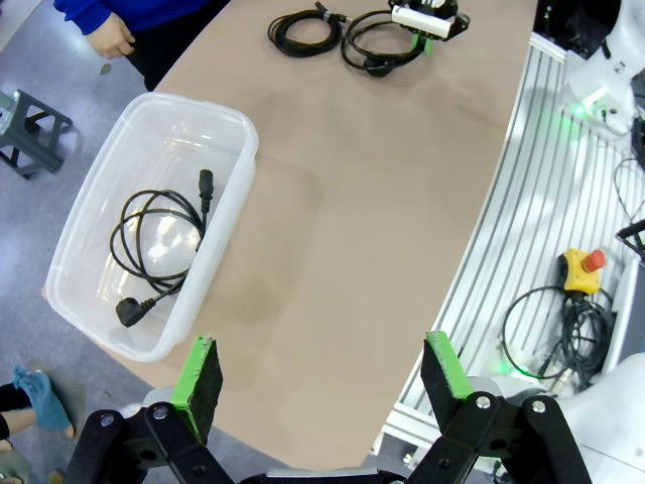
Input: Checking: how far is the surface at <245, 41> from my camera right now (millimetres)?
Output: Depth: 598 mm.
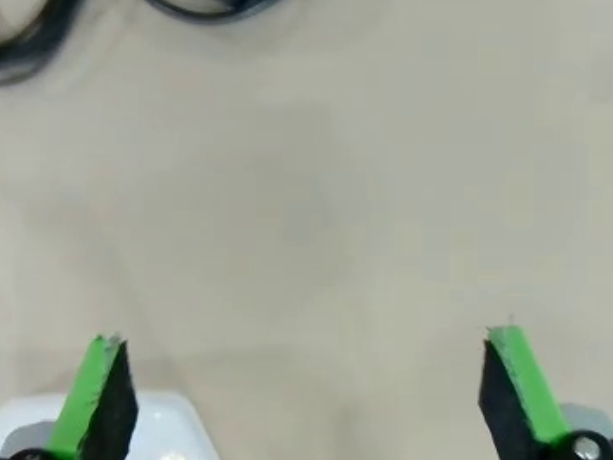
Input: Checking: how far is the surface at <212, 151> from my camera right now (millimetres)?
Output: Depth: 346 mm.
